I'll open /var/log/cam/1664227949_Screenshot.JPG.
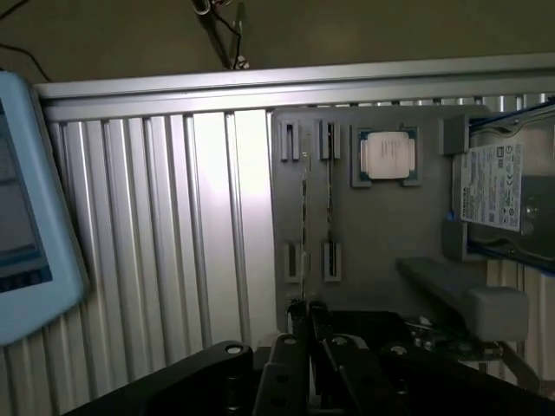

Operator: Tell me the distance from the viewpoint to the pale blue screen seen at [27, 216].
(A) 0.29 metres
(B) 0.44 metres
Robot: (A) 0.29 metres
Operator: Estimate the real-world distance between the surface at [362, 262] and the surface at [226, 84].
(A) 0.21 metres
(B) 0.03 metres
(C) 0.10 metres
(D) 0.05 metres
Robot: (A) 0.21 metres
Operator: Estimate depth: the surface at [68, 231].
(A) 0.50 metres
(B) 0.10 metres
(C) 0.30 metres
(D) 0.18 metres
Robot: (C) 0.30 metres
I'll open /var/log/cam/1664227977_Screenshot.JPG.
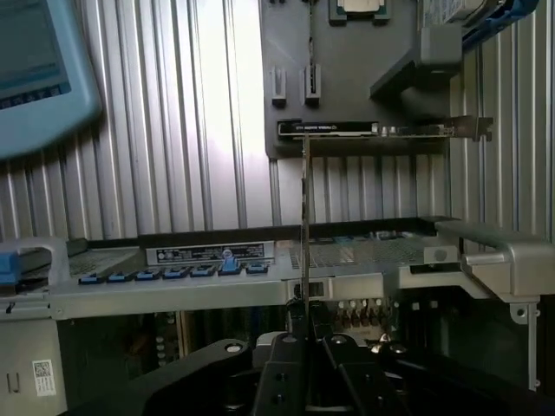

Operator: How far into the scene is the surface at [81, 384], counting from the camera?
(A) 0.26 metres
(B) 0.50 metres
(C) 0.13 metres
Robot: (A) 0.26 metres
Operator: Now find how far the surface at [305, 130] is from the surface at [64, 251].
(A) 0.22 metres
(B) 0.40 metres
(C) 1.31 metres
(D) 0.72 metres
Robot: (A) 0.22 metres
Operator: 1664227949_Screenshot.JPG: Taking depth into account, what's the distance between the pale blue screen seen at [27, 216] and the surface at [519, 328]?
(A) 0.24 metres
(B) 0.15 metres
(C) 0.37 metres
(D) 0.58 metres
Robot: (C) 0.37 metres
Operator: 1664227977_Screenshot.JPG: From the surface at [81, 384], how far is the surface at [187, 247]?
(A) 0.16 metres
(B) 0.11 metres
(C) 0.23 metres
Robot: (A) 0.16 metres
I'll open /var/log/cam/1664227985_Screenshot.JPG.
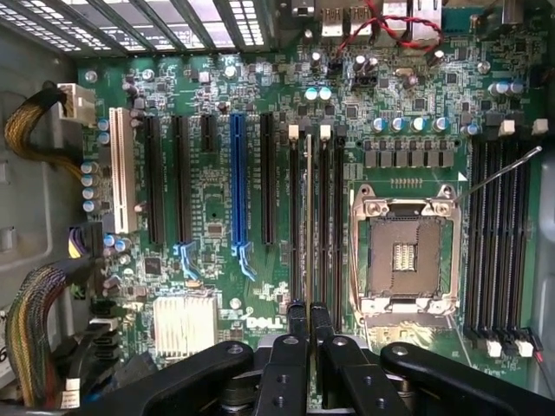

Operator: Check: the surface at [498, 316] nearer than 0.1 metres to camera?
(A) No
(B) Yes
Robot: (A) No
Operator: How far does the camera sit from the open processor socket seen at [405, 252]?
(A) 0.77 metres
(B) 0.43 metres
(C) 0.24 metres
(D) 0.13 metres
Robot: (C) 0.24 metres
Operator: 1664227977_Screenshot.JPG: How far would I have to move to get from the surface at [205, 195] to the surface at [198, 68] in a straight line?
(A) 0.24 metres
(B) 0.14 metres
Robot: (B) 0.14 metres
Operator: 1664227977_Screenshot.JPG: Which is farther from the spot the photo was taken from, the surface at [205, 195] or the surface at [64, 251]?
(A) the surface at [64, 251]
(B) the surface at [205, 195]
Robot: (B) the surface at [205, 195]
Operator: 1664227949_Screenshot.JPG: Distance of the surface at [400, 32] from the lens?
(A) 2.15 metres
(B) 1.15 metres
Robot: (B) 1.15 metres
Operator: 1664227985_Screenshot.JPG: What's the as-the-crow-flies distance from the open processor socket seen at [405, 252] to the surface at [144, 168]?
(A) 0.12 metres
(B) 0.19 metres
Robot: (B) 0.19 metres
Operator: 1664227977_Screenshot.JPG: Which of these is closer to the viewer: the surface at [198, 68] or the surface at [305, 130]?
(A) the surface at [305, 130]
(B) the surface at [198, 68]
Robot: (A) the surface at [305, 130]
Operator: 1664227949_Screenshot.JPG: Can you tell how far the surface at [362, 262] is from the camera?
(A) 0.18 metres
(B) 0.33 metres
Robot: (B) 0.33 metres
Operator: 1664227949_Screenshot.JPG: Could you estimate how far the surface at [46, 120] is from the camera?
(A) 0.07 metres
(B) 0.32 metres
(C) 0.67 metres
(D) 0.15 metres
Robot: (B) 0.32 metres
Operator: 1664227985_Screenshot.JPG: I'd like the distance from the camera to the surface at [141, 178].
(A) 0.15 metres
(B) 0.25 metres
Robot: (B) 0.25 metres
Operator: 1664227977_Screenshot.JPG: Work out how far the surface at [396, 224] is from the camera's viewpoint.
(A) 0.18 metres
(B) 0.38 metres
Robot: (B) 0.38 metres
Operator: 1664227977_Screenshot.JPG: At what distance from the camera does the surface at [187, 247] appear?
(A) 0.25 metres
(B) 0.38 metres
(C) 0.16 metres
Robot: (B) 0.38 metres
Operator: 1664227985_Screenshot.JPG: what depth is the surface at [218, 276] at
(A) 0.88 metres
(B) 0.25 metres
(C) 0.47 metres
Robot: (B) 0.25 metres
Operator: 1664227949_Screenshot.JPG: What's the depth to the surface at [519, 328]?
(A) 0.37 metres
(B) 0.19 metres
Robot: (B) 0.19 metres
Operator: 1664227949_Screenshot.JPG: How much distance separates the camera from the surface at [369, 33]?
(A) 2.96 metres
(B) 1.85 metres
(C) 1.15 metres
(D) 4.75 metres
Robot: (C) 1.15 metres
